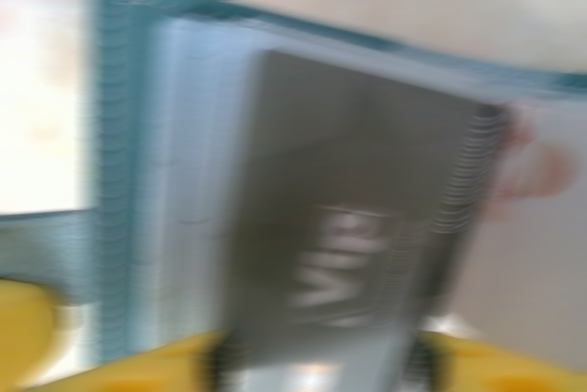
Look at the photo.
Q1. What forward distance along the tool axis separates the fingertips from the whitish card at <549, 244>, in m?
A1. Close to 0.005 metres.

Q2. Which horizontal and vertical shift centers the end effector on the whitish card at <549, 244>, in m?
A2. 0.049 metres right and 0.025 metres up in the tool frame.

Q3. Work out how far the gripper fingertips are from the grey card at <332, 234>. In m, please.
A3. About 0.029 metres.

